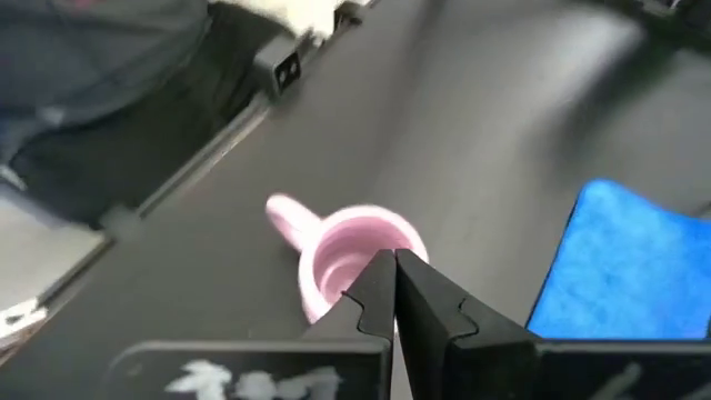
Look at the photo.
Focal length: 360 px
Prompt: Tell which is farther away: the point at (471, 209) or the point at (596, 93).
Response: The point at (596, 93)

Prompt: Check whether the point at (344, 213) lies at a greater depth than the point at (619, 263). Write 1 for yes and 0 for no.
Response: 0

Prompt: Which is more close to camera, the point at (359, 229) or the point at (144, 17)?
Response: The point at (359, 229)

